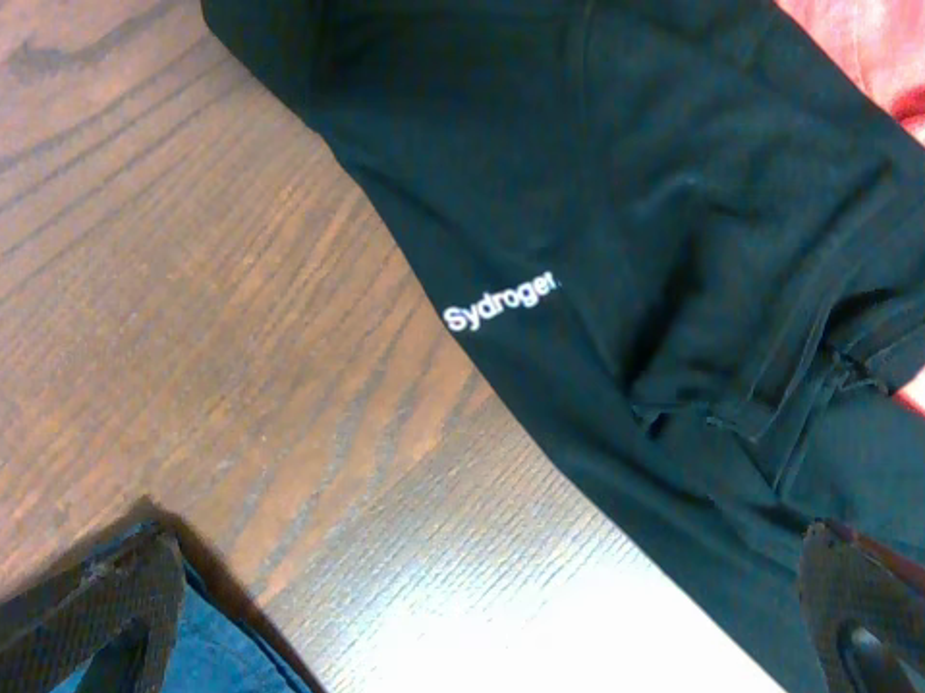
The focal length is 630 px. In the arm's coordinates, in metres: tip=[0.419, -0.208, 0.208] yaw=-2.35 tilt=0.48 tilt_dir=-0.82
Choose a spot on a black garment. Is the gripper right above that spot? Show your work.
Black garment: pixel (703, 253)
Spot straight below the gripper: (476, 436)
Error right in the image ≈ 0.105 m
Error up in the image ≈ 0.088 m
Image right, in the arm's axes = (cos(yaw), sin(yaw)) = (cos(-2.35), sin(-2.35)) = (-0.703, -0.711)
Image up, in the arm's axes = (-sin(yaw), cos(yaw)) = (0.711, -0.703)
Move = error right × image right + error up × image up = 0.105 × (-0.703, -0.711) + 0.088 × (0.711, -0.703) = (-0.011, -0.137) m
Goal = tip + move = (0.419, -0.208) + (-0.011, -0.137) = (0.408, -0.345) m
Distance to move = √((-0.011)² + (-0.137)²) = 0.137 m
Lined up (within 0.02 m)? 0.137 ≥ 0.02, so no
